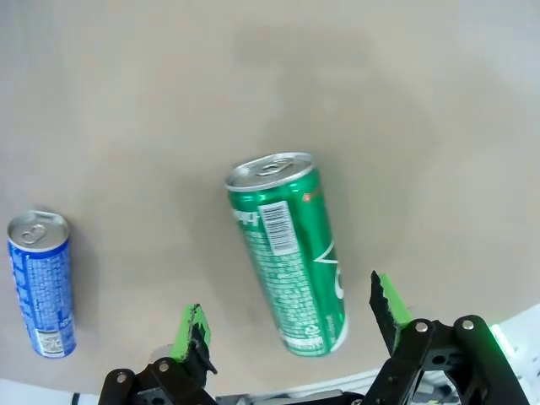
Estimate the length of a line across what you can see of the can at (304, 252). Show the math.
True size ≈ 4.7 cm
Opposite edges: (254, 266), (333, 245)
Size in pixels = √((333 − 254)² + (266 − 245)²) = 82 px
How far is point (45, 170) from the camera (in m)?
0.189
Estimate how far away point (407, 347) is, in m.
0.080
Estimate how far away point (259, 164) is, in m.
0.183
